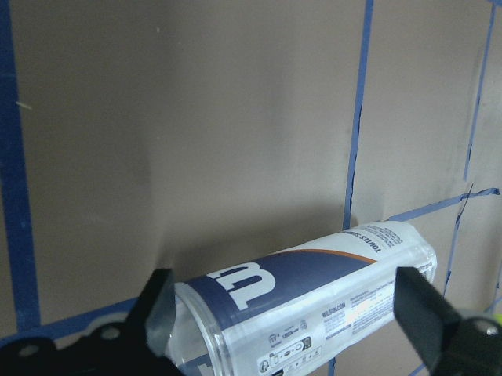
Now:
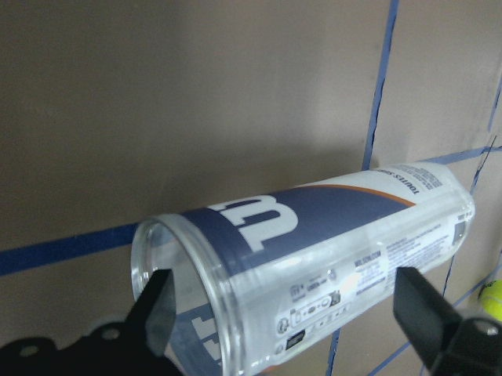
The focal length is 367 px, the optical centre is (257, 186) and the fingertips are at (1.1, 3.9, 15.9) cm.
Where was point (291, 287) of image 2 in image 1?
[269, 336]
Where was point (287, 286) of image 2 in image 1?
[266, 335]
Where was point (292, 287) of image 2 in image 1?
[270, 336]
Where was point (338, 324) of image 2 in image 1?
[315, 365]
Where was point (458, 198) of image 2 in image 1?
[418, 252]
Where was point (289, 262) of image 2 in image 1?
[268, 316]
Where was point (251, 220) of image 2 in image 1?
[239, 285]
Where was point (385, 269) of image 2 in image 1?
[350, 317]
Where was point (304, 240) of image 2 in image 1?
[280, 298]
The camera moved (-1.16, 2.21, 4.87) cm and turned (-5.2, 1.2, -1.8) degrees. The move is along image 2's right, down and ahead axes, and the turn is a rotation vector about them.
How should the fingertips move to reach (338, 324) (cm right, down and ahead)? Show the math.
Match in image 1: (315, 365)
Lens distortion: small
Without the rotation = (315, 365) rotated by (5.2, -1.2, 1.8) degrees = (300, 326)
Parallax in x = 300 - 338 = -38 px
Pixels from centre = 300 - 257 = 43 px
Depth = (focal length * move right - pixels from centre * move ahead) / parallax = (367 * (-1.16) - 43 * 4.87) / (-38) = (-425.72 - 209.41) / (-38) = -635.13 / (-38) = 16.7 cm
Right of the camera = (x - centre x) * depth / focal length = (338 - 257) * 16.7 / 367 = 3.7 cm
Down from the camera = (y - centre y) * depth / focal length = (324 - 186) * 16.7 / 367 = 6.3 cm
Offset = (right, down, depth) - fingertips = (3.7, 6.3, 16.7) - (1.1, 3.9, 15.9) = (2.6, 2.4, 0.8) cm
Between the fingers? no
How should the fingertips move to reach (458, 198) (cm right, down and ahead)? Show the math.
Match in image 1: (418, 252)
Lens distortion: small
Without the rotation = (418, 252) rotated by (5.2, -1.2, 1.8) degrees = (405, 222)
Parallax in x = 405 - 458 = -53 px
Pixels from centre = 405 - 257 = 148 px
Depth = (focal length * move right - pixels from centre * move ahead) / parallax = (367 * (-1.16) - 148 * 4.87) / (-53) = (-425.72 - 720.76) / (-53) = -1146.48 / (-53) = 21.6 cm
Right of the camera = (x - centre x) * depth / focal length = (458 - 257) * 21.6 / 367 = 11.8 cm
Down from the camera = (y - centre y) * depth / focal length = (198 - 186) * 21.6 / 367 = 0.7 cm
Offset = (right, down, depth) - fingertips = (11.8, 0.7, 21.6) - (1.1, 3.9, 15.9) = (10.7, -3.2, 5.7) cm
Between the fingers? no
